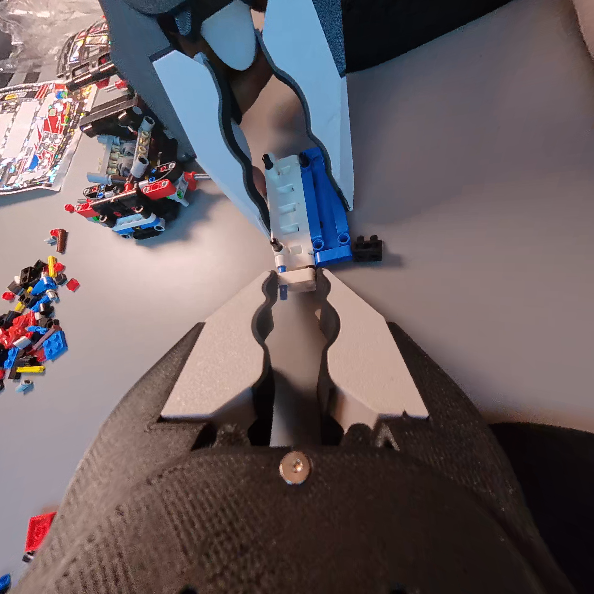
the point at 560,375 depth from viewpoint (centimetres) = 11
nearer the camera, the point at 338,45 or the point at 345,177 = point at 338,45
the point at 334,2 observed depth (centimetres) = 10
